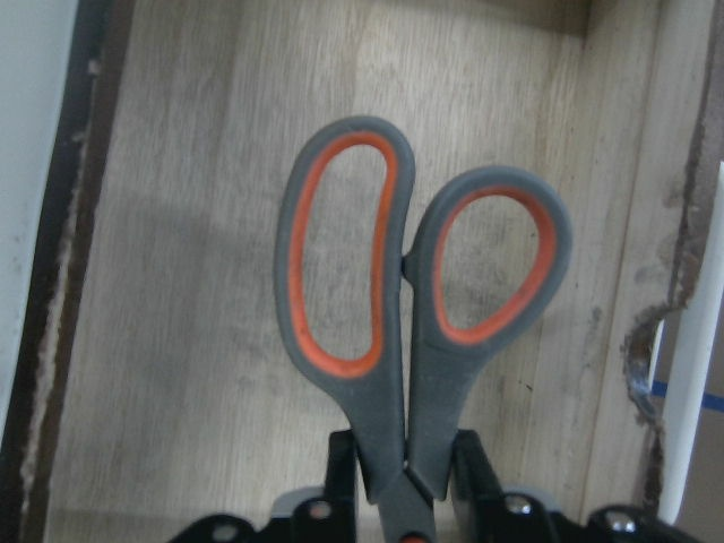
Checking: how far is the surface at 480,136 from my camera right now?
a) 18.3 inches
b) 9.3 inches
b) 9.3 inches
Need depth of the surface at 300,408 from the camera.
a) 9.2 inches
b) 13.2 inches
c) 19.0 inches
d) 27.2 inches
a) 9.2 inches
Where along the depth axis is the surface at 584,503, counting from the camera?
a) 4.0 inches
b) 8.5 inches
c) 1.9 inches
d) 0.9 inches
b) 8.5 inches
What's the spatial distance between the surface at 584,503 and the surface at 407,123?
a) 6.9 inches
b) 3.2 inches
a) 6.9 inches
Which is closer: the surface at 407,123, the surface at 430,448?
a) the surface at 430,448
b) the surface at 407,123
a) the surface at 430,448
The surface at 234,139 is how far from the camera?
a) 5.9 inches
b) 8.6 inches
b) 8.6 inches
